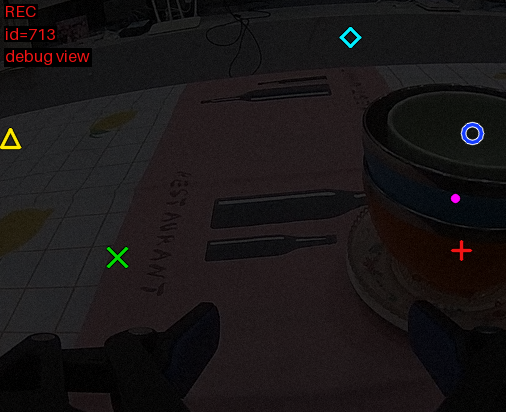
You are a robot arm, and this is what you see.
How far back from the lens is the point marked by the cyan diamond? 1473 millimetres.
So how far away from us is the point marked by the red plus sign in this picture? 185 millimetres.
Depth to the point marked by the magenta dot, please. 175 millimetres.
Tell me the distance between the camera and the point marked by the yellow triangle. 590 millimetres.
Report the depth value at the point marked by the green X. 334 millimetres.
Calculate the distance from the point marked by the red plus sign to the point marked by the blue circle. 78 millimetres.
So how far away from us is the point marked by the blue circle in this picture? 224 millimetres.
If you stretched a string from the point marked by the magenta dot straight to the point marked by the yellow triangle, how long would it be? 619 millimetres.
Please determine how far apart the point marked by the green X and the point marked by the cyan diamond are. 1376 millimetres.
